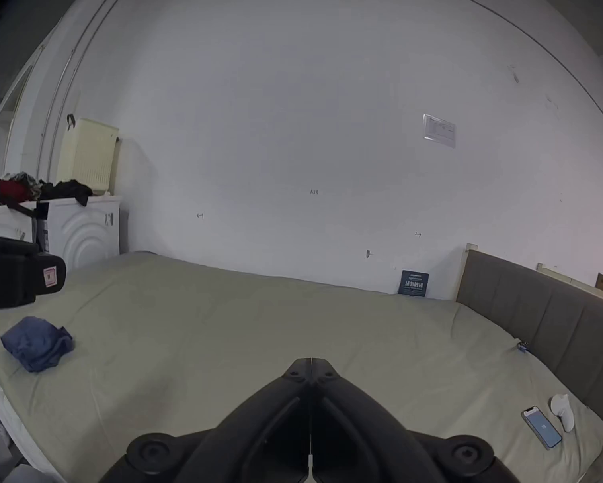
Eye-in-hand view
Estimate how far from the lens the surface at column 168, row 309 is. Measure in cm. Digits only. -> 62.8
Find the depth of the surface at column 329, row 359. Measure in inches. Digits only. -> 20.2
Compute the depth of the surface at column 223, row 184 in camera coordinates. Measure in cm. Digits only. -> 120.9
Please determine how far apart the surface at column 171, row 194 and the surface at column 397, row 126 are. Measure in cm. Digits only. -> 137.2
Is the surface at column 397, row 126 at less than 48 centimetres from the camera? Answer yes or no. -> No
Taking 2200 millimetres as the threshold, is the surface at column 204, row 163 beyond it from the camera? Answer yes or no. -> No
